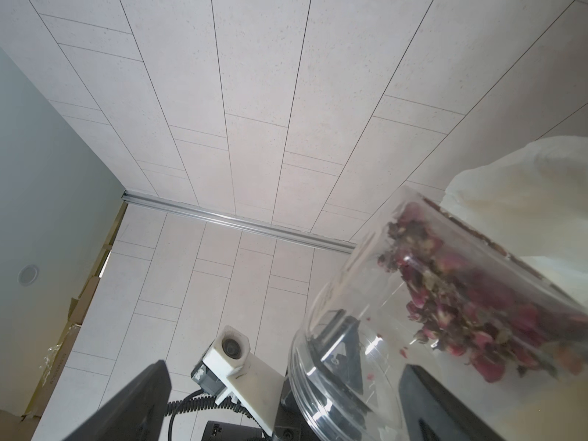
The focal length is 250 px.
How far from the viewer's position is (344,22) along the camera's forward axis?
0.310 meters

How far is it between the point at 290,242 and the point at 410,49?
57.2cm

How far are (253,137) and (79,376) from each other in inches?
28.91

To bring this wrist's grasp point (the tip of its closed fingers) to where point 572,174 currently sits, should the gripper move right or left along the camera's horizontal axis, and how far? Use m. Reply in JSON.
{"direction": "right", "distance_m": 0.148}

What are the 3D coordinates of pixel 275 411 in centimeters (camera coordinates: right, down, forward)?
(-1.7, 15.9, 21.2)

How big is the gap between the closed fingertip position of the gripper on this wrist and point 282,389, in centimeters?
15.5

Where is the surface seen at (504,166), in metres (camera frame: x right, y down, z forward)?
(0.136, -0.032, 0.168)

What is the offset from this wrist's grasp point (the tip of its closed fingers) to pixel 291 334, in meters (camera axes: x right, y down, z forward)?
(-0.006, 0.260, 0.624)

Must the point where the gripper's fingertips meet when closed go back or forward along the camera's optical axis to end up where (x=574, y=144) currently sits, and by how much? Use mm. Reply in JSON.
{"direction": "forward", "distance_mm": 46}

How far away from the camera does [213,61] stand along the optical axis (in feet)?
1.218

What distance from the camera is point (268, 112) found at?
0.433 metres

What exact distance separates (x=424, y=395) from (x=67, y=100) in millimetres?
682

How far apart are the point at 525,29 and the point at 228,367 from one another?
0.451 metres

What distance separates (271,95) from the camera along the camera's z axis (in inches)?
15.96

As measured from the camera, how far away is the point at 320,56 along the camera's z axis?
34.5cm

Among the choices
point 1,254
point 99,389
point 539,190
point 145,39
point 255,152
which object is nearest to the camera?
point 539,190

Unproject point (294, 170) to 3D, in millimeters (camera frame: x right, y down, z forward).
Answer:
(-2, -101, 555)

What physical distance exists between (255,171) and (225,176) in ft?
0.291

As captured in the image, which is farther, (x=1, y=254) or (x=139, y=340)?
(x=1, y=254)

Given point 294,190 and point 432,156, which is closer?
point 432,156

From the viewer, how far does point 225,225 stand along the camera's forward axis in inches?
31.16

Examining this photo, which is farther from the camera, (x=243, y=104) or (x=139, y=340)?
(x=139, y=340)

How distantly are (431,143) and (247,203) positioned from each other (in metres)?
0.466

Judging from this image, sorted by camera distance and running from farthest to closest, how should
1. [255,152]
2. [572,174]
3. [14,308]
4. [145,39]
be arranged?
1. [14,308]
2. [255,152]
3. [145,39]
4. [572,174]

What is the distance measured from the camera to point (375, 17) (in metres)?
0.302

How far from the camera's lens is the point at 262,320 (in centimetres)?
71.7

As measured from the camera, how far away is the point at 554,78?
1.090 ft
